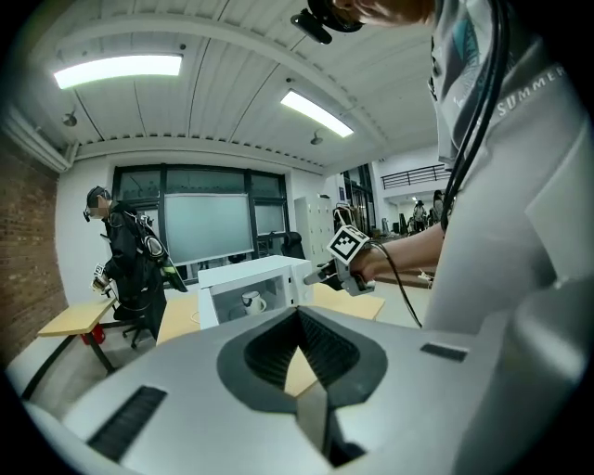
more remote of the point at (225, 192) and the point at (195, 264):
the point at (225, 192)
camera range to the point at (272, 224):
11.3 ft
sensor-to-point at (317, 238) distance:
10.7 ft
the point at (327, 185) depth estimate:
14.0 ft
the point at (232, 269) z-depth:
2.1 ft
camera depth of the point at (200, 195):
7.7 ft
